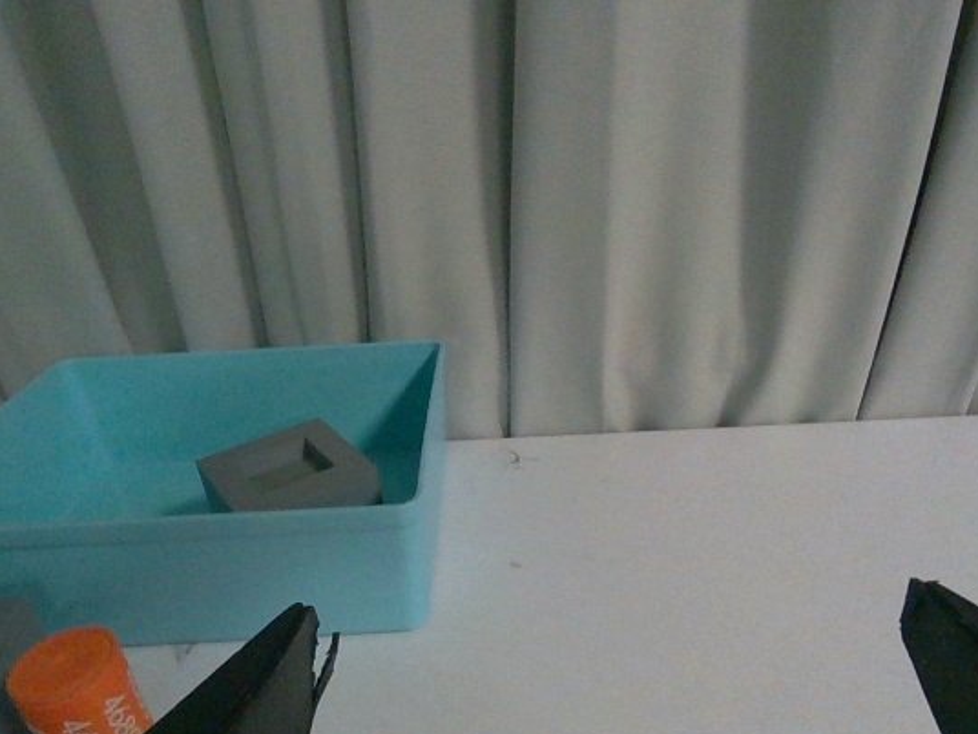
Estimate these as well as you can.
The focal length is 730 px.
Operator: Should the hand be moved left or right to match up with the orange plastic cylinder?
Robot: left
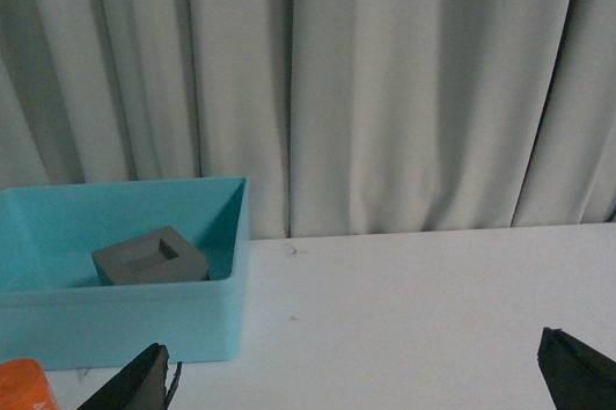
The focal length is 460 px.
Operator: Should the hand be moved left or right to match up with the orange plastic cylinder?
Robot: left
